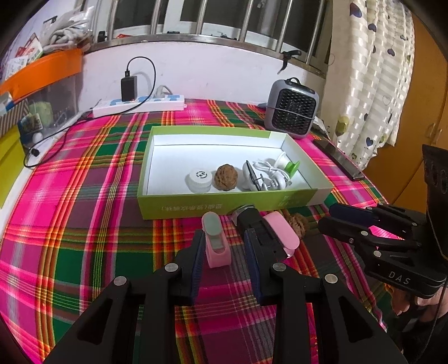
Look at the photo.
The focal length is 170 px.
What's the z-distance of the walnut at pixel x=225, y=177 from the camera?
Maybe 19.1 cm.
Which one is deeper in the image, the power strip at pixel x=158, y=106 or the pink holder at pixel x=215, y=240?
The power strip is deeper.
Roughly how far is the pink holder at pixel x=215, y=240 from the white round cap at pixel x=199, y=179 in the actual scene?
~7.6 cm
